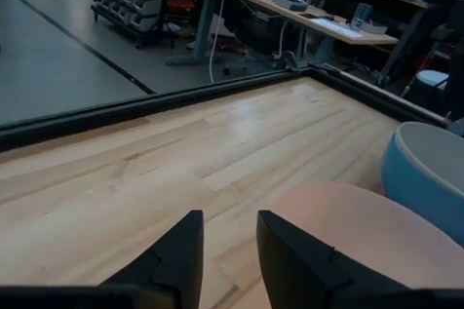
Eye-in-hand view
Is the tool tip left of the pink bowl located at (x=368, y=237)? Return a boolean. true
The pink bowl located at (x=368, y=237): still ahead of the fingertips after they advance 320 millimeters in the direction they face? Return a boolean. false
